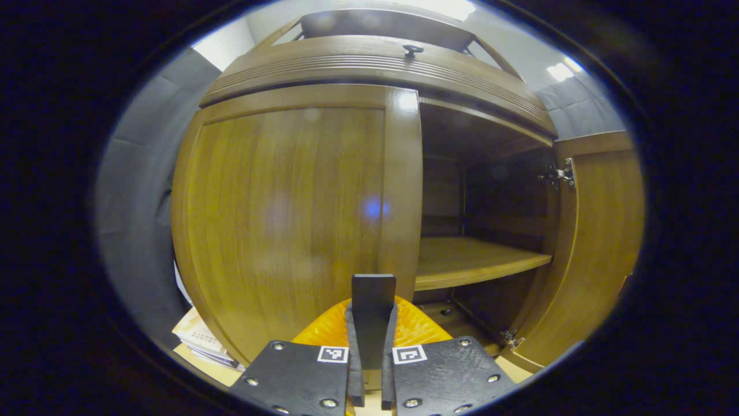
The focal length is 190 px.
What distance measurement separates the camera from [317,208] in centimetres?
15.6

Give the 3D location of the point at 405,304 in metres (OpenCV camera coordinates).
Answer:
(0.027, 0.081, 0.121)

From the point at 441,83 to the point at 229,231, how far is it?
0.989 ft

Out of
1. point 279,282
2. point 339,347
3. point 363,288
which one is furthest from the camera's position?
point 279,282

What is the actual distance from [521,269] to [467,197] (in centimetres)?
36.2

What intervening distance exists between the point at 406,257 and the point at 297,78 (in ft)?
0.805

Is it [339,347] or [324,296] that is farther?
[324,296]

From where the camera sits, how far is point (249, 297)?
14.9cm

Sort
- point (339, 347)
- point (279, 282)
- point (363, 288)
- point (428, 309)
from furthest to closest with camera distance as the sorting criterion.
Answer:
1. point (428, 309)
2. point (279, 282)
3. point (363, 288)
4. point (339, 347)

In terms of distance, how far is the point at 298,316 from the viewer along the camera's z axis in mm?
153

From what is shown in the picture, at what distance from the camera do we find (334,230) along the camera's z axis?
15.8 centimetres

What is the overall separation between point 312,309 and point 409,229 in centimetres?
13.2

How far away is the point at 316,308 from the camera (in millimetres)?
155

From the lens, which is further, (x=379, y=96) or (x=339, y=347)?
(x=379, y=96)

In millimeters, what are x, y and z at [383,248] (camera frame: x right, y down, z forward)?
(13, 38, 161)

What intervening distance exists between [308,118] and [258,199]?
0.099m

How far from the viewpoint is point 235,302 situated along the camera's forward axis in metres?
0.146

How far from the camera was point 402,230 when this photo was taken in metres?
0.162

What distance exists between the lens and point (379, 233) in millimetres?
161

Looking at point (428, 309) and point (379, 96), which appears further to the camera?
point (428, 309)

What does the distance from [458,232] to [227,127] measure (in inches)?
24.95

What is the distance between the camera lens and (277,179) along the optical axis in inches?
5.92

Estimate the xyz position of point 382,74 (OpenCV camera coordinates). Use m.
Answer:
(0.015, -0.172, 0.152)
